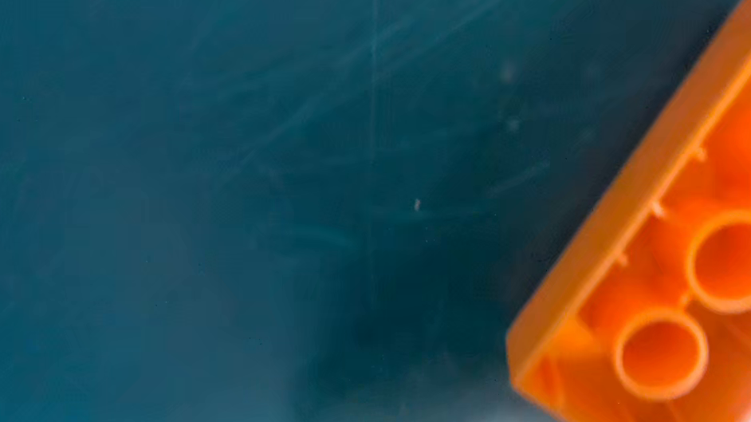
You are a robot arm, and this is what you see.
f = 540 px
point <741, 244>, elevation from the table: 2 cm
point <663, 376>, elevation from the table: 2 cm
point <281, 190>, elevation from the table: 0 cm
